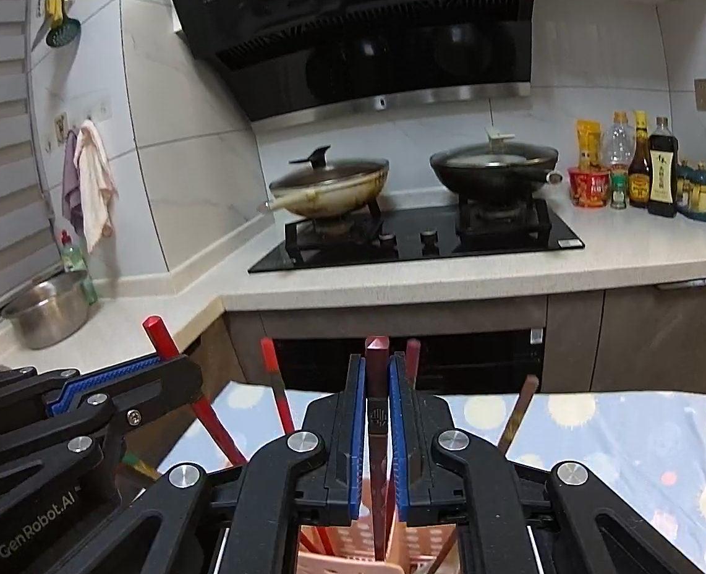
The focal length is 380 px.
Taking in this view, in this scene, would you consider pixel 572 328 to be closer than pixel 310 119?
Yes

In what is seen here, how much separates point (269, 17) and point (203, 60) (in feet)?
0.95

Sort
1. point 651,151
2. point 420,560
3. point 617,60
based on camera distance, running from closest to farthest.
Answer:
point 420,560 < point 651,151 < point 617,60

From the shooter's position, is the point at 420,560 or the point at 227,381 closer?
the point at 420,560

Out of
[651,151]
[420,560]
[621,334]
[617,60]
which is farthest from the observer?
[617,60]

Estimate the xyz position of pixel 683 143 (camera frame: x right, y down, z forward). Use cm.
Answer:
(104.4, -44.9, 81.4)

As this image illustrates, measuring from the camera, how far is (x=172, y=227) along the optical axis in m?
0.85

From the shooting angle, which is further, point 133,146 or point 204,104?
point 204,104

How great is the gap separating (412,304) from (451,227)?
311 millimetres

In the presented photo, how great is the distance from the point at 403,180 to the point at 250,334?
686 mm

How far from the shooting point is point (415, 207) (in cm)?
118.1

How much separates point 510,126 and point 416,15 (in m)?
0.46

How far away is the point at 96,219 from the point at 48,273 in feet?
1.07

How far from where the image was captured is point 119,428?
97 millimetres

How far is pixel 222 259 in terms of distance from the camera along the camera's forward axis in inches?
40.68

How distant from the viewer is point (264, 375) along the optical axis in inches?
35.53

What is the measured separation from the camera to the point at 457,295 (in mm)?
677

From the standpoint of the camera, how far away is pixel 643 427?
1.085 ft

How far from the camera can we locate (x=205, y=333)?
765 mm

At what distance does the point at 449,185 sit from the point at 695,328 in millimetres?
682

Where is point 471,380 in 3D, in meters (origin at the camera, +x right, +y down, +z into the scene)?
(0.248, 0.200, 0.771)

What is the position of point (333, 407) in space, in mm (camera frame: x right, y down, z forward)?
(-5, 31, 96)

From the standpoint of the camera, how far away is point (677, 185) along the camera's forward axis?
732 mm
